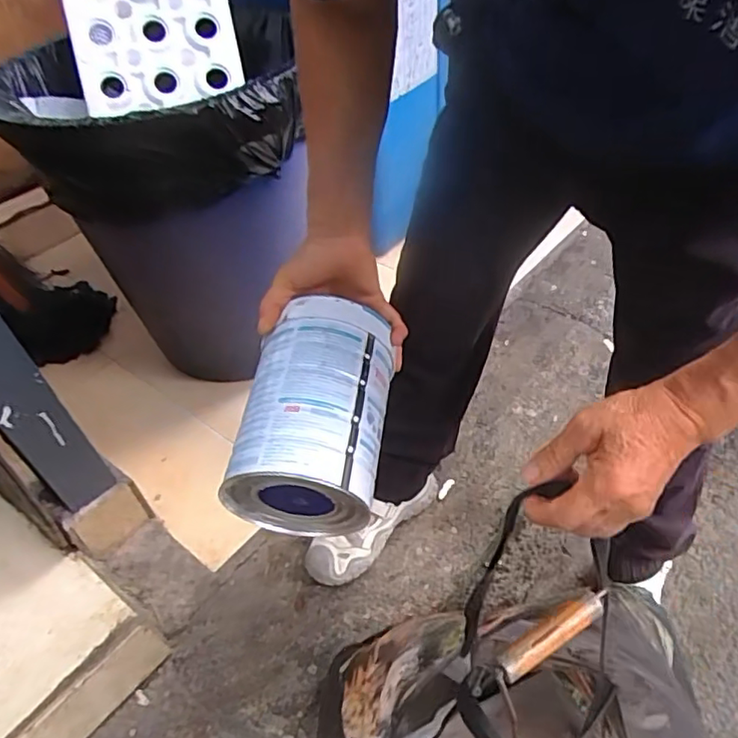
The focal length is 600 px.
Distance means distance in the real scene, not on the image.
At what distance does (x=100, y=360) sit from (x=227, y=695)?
0.801m

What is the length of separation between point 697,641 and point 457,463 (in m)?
0.453

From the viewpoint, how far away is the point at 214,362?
121.6cm

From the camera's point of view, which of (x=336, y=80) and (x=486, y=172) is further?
(x=486, y=172)

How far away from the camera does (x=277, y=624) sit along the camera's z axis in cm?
87.9

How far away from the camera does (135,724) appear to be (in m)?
0.815

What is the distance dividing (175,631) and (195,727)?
0.144m

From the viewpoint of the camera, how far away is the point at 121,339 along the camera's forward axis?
1296mm

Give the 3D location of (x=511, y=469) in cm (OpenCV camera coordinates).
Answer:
(25.6, 18.0, 103.4)

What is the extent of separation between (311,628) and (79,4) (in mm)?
1037

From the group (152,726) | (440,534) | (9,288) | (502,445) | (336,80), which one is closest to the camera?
(336,80)

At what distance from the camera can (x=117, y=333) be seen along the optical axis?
132.9 cm

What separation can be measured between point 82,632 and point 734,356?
849mm

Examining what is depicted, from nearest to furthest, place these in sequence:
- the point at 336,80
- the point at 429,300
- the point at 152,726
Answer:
the point at 336,80 → the point at 429,300 → the point at 152,726

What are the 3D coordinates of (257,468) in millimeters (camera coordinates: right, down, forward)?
(-85, 78, 475)

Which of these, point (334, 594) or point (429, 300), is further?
point (334, 594)

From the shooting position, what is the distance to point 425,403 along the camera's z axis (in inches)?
29.58

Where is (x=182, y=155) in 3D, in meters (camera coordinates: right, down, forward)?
(-0.244, -0.284, 0.834)

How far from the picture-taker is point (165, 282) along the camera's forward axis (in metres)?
1.092

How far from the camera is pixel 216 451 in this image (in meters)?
1.116

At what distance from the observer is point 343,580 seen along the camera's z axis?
0.890 m

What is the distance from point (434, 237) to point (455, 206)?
40 millimetres

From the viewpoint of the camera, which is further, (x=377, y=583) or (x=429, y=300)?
(x=377, y=583)
